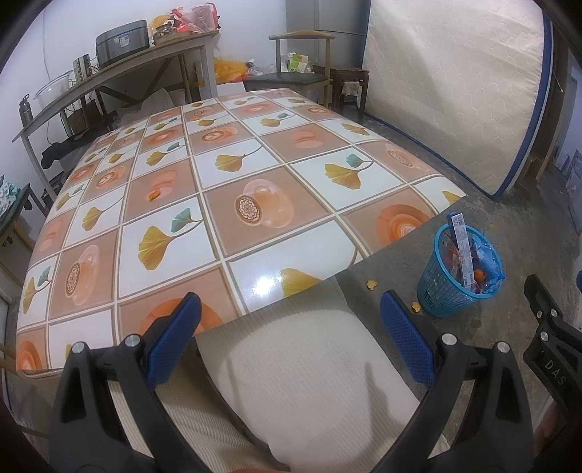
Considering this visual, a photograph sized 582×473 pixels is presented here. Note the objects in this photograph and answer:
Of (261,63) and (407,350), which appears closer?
(407,350)

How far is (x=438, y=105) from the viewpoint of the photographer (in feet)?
3.516

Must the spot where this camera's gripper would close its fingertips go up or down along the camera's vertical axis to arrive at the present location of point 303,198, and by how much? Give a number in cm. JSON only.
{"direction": "up", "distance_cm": 6.8}

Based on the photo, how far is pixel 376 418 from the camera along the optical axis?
11.6 cm

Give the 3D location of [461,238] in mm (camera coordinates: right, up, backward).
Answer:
(441, -11, -468)

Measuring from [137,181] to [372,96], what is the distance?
191.5 centimetres

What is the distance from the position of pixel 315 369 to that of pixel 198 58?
97.78 inches

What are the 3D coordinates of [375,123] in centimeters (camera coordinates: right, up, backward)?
(67.9, 89.4, -158.9)

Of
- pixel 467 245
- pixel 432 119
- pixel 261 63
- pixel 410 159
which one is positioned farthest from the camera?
pixel 261 63

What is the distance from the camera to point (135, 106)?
1086 millimetres

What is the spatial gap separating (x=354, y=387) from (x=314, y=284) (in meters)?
0.085

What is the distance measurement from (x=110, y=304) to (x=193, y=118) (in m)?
0.427

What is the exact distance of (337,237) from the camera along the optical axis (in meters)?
0.175

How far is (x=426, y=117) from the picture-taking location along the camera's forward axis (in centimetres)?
120.4

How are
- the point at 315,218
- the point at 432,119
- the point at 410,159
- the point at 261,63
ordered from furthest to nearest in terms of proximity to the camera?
the point at 261,63
the point at 432,119
the point at 410,159
the point at 315,218

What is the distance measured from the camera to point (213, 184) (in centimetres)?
23.1

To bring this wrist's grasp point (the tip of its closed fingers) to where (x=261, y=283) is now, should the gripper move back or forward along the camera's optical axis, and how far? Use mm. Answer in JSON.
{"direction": "forward", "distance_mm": 21}

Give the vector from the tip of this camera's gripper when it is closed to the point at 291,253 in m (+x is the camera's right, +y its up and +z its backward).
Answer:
(-0.001, 0.021, -0.036)

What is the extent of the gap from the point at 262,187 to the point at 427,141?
155.1 centimetres

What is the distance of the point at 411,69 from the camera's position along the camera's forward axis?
3.666 ft

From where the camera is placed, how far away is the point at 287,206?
0.660ft

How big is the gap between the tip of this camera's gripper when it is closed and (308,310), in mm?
43

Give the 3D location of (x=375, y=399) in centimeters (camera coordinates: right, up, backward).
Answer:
(6.2, -12.4, -12.7)

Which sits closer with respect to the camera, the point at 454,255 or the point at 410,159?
the point at 410,159

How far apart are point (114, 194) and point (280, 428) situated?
333 mm

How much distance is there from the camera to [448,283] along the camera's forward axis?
45.3 cm

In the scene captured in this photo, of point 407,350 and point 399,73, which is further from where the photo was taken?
point 399,73
